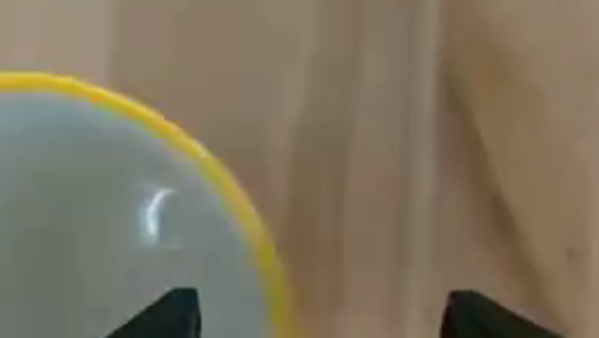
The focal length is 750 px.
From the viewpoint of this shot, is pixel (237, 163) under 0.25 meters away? Yes.
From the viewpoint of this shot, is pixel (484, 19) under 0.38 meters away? Yes.
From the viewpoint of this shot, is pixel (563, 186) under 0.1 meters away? No.
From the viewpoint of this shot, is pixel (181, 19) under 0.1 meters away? No.
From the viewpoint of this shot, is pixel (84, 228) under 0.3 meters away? Yes.
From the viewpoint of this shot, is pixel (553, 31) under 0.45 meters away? Yes.
